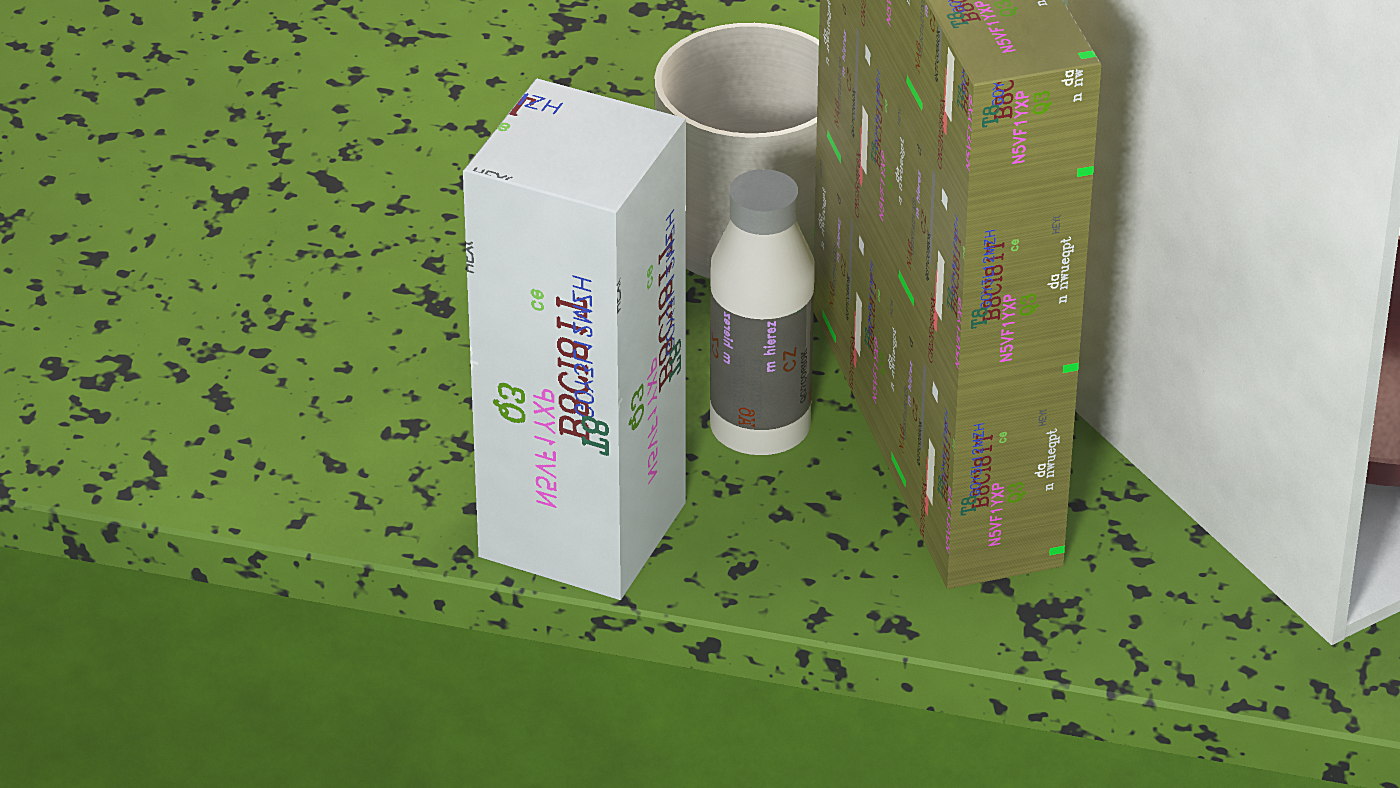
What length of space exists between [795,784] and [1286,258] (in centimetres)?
111.8

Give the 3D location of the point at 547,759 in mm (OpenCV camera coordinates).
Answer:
(-100, 240, 2892)

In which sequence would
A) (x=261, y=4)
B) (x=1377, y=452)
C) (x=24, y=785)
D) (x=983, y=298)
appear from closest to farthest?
(x=983, y=298) < (x=1377, y=452) < (x=261, y=4) < (x=24, y=785)

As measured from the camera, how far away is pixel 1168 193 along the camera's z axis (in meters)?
1.88

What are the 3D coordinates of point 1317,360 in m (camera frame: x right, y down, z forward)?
(0.256, -0.014, 1.824)

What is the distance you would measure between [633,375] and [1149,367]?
0.24 meters

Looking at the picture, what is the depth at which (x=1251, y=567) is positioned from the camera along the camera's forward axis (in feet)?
6.33

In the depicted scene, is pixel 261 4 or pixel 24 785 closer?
pixel 261 4

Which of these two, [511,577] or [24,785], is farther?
[24,785]

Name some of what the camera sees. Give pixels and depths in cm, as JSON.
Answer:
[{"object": "bottle", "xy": [761, 319], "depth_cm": 193.6}]

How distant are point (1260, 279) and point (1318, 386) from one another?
0.167 feet

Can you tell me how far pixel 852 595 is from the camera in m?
1.92

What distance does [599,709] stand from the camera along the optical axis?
2.93m

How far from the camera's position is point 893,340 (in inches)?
76.08

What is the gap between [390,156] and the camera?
2156mm

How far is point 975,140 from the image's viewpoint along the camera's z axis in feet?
5.78

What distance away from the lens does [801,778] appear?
2879 millimetres

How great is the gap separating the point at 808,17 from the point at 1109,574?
1.427 feet
